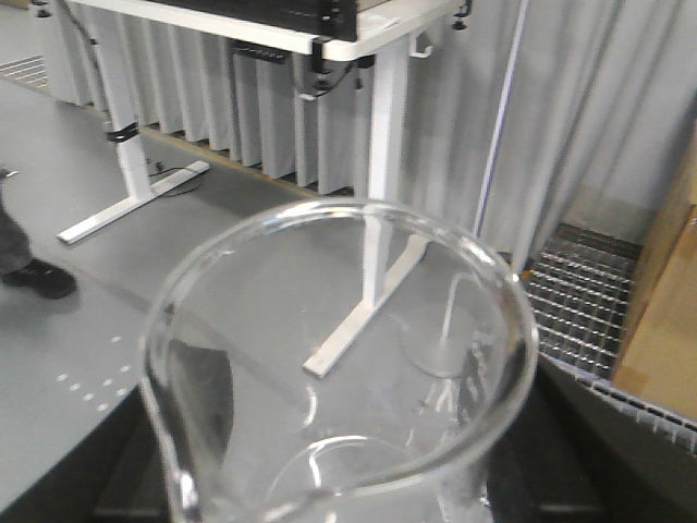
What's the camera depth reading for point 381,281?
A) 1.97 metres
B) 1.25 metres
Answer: B)
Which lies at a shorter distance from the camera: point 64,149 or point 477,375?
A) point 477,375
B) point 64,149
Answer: A)
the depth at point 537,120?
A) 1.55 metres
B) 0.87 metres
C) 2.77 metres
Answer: A)
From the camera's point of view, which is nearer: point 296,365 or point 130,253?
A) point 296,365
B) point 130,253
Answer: A)
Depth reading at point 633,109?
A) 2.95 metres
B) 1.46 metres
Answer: B)
